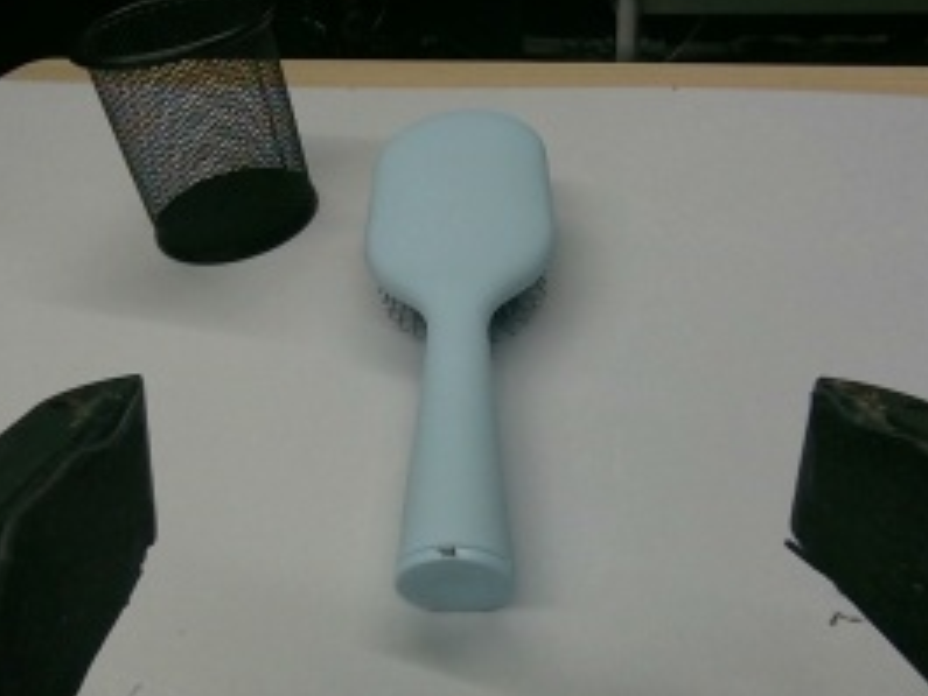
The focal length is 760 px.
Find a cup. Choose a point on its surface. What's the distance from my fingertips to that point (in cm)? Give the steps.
Where the fingertips would meet: pixel (465, 407), depth: about 11.2 cm
Cup: pixel (176, 54), depth: about 29.0 cm
Forward = object depth - fingertip depth = 29.0 - 11.2 = 17.8 cm
Right of the fingertips: about -9.6 cm
Down from the fingertips: about -12.5 cm
Distance = sqrt(forward^2 + right^2 + down^2) = sqrt(17.8^2 + (-9.6)^2 + (-12.5)^2) = 23.8 cm
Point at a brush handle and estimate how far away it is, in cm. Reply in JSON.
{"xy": [453, 561], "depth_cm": 18.2}
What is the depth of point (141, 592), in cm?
22.3
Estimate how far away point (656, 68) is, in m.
0.502
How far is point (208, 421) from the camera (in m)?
0.275
